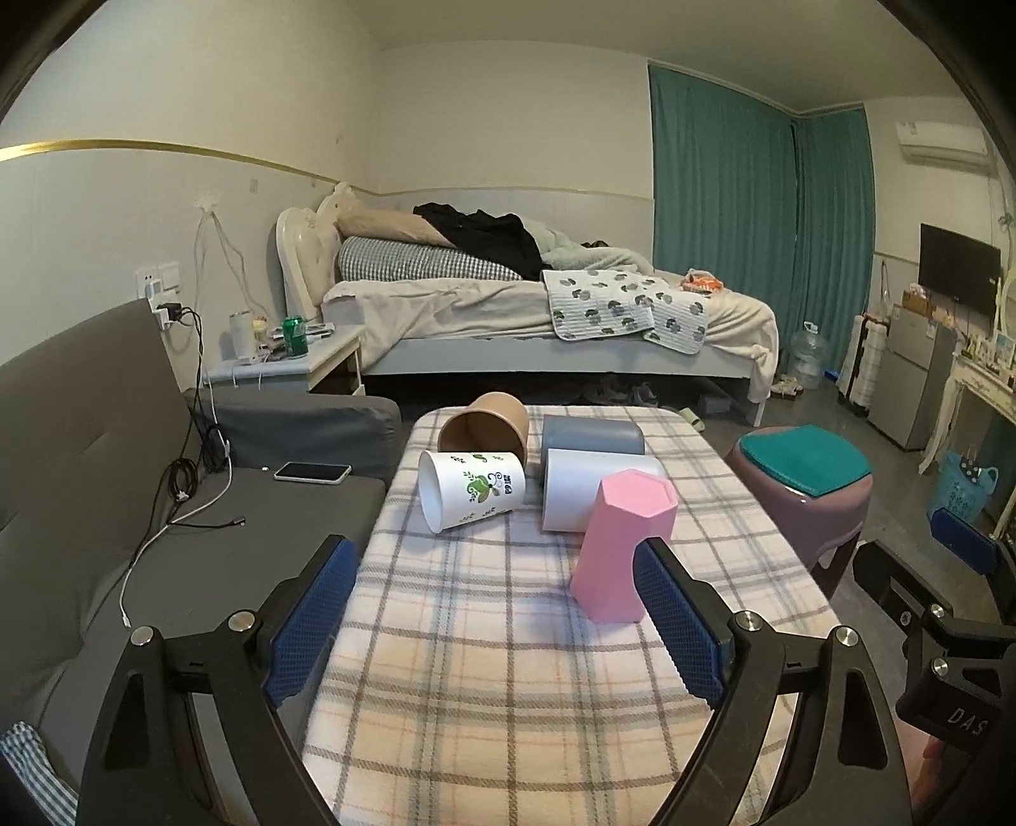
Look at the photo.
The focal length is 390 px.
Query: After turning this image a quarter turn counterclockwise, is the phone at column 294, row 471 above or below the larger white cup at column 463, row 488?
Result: Below
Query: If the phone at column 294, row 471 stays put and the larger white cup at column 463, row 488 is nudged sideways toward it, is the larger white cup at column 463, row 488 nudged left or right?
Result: Left
